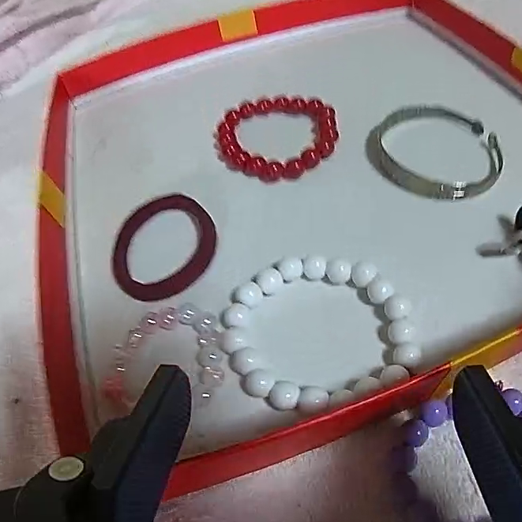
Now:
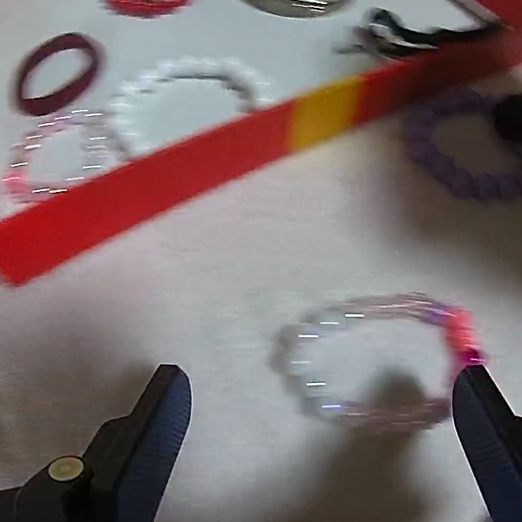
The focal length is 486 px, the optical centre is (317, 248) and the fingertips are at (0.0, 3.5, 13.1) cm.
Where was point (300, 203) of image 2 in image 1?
[440, 463]
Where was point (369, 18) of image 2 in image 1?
out of view
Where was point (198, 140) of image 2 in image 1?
[343, 413]
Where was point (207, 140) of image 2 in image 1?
[352, 412]
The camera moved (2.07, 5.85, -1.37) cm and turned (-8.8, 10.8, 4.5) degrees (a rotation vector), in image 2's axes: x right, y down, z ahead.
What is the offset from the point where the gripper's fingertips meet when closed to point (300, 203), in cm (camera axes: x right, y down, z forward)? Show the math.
In image 1: (440, 463)
Lens distortion: too large to triangulate
Depth by eye: about 16.7 cm
Right of the camera = (x - centre x) * depth / focal length = (300 - 317) * 16.7 / 486 = -0.6 cm
Down from the camera = (y - centre y) * depth / focal length = (203 - 248) * 16.7 / 486 = -1.5 cm
Offset = (right, down, depth) - fingertips = (-0.6, -1.5, 16.7) - (0.0, 3.5, 13.1) = (-0.6, -5.0, 3.6) cm
Between the fingers? no
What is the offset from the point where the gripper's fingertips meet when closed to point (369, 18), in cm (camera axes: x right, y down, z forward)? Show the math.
In image 1: out of view, so can't triangulate
Depth by eye: about 20.8 cm
Right of the camera: about 2.5 cm
Down from the camera: about -10.7 cm
Offset = (right, down, depth) - fingertips = (2.5, -10.7, 20.8) - (0.0, 3.5, 13.1) = (2.5, -14.2, 7.7) cm
Between the fingers? no
